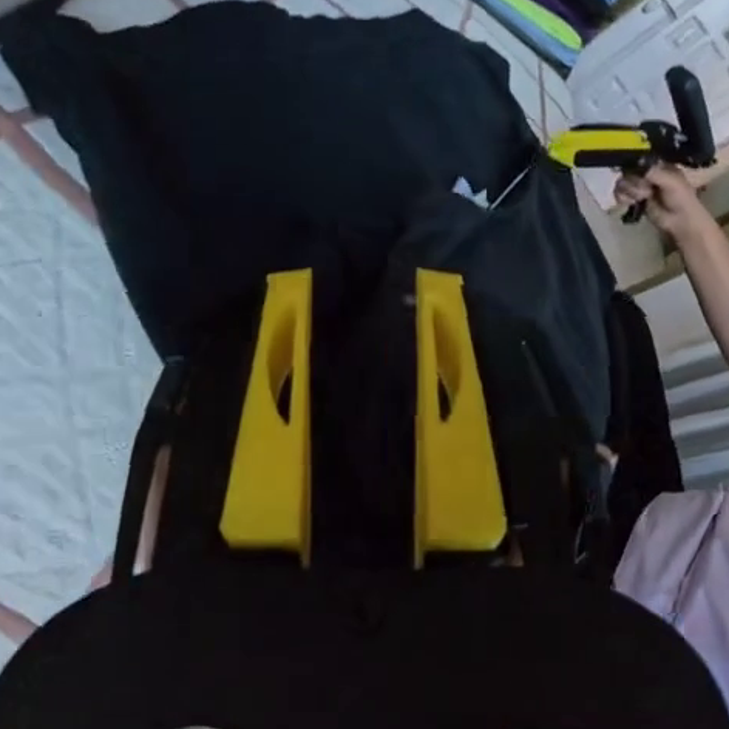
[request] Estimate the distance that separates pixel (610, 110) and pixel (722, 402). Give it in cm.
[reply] 204.4 centimetres
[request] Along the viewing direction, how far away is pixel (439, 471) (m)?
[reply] 0.076 metres
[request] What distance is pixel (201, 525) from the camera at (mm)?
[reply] 68 millimetres
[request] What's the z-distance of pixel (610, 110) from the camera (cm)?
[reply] 223.3 centimetres
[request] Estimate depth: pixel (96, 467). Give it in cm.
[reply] 19.3 centimetres
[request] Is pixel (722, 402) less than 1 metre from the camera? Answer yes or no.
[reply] no
